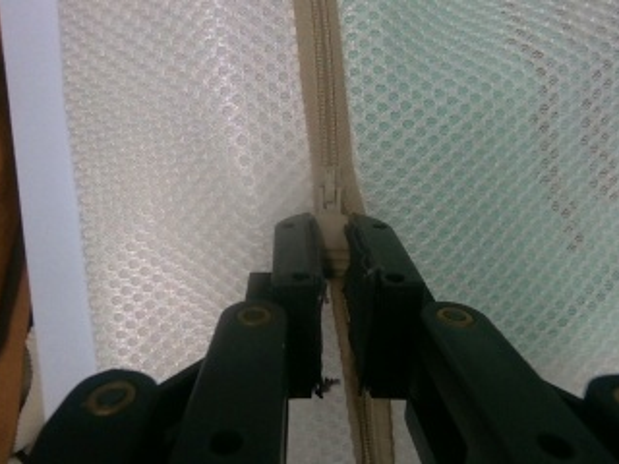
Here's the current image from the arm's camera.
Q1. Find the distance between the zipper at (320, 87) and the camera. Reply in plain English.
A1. From the lens, the zipper at (320, 87) is about 11.6 cm away.

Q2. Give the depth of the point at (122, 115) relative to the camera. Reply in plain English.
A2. The camera depth at the point at (122, 115) is 13.2 cm.

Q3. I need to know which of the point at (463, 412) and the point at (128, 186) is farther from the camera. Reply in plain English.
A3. Of the point at (463, 412) and the point at (128, 186), the one with the larger depth is the point at (128, 186).

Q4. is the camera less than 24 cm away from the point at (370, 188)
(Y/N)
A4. Y

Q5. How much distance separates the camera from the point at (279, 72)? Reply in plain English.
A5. The distance from the camera to the point at (279, 72) is 11.7 cm.

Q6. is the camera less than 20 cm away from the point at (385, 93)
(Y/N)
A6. Y

